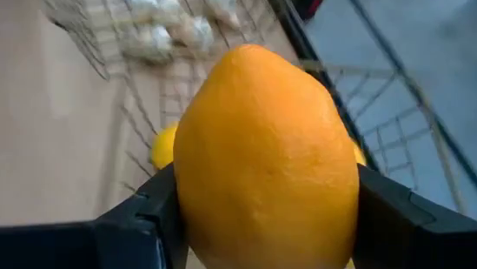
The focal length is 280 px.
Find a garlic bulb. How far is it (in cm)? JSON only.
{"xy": [145, 44], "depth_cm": 36.5}
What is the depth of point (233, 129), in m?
0.069
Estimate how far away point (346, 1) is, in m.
2.188
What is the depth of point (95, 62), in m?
0.355
